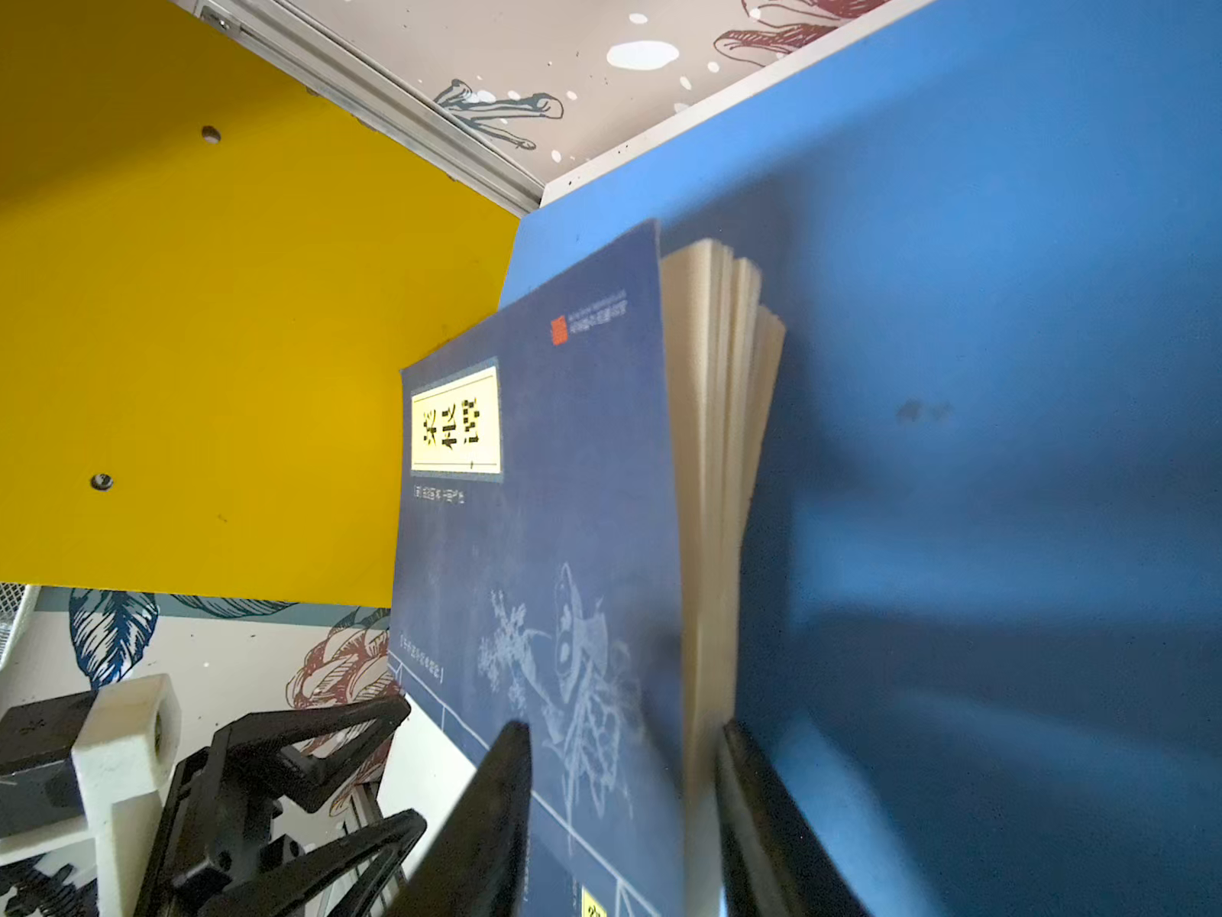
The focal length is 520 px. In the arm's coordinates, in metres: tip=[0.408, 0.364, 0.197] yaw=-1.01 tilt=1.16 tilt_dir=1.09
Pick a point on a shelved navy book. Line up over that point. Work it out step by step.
Shelved navy book: at (551, 613)
Where the gripper would land: (638, 743)
Offset right in the image: about -0.029 m
Offset up in the image: about 0.025 m
Image right, in the arm's axes = (cos(yaw), sin(yaw)) = (cos(-1.01), sin(-1.01)) = (0.532, -0.847)
Image up, in the arm's axes = (-sin(yaw), cos(yaw)) = (0.847, 0.532)
Move = offset right * image right + offset up * image up = -0.029 * (0.532, -0.847) + 0.025 * (0.847, 0.532) = (0.006, 0.038) m
Goal = tip + move = (0.408, 0.364) + (0.006, 0.038) = (0.414, 0.402) m
Distance to move = sqrt(0.006^2 + 0.038^2) = 0.038 m
Lined up before moving (within 0.02 m)? 0.038 >= 0.02, so no
